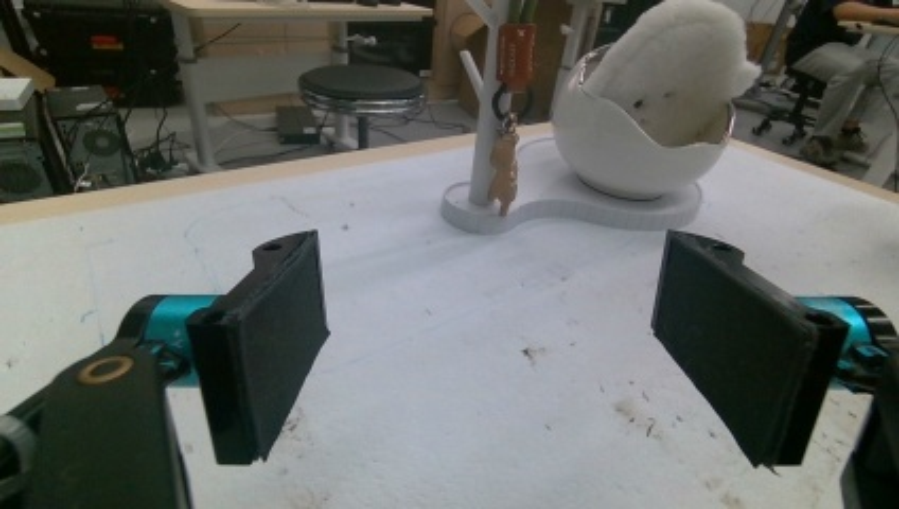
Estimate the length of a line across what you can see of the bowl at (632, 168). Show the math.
Physical size ≈ 12.4 cm
Opposite edges: (556, 98), (709, 167)
Size in pixels = √((709 − 556)² + (167 − 98)²) = 168 px
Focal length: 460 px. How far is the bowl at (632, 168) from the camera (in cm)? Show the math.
Depth = focal length × physical size / size in pixels = 460 × 12.4 / 168 = 34.0 cm
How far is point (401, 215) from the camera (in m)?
0.341
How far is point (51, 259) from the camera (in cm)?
25.4
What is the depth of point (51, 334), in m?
0.209
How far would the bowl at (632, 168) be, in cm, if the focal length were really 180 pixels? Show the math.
Depth = focal length × physical size / size in pixels = 180 × 12.4 / 168 = 13.3 cm
